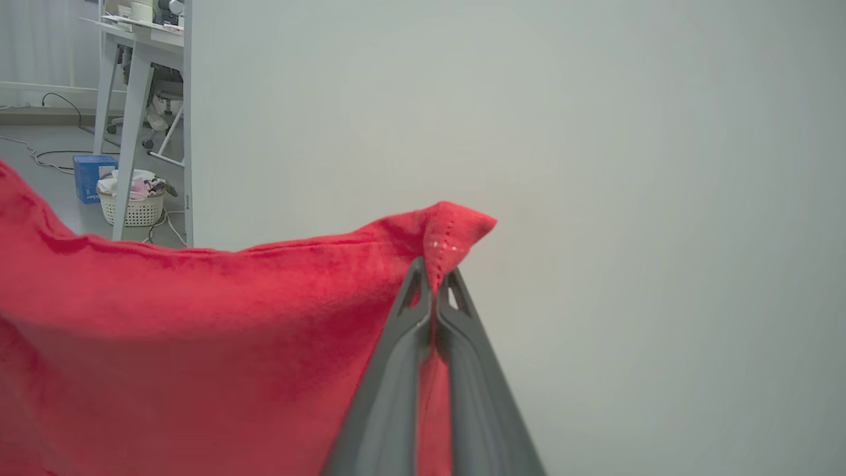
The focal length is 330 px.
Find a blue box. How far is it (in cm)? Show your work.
Pixel: (92, 166)
Opposite edges: (95, 155), (95, 202)
Size in pixels = 202 − 155 = 47 px
Physical size ≈ 22.4 cm
Distance = focal length × physical size ÷ size in pixels = 330 × 22.4 ÷ 47 = 157.3 cm
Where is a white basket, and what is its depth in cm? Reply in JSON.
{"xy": [145, 209], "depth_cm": 136.1}
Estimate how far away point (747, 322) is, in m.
0.344
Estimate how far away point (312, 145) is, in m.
0.548
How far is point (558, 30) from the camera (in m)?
0.362
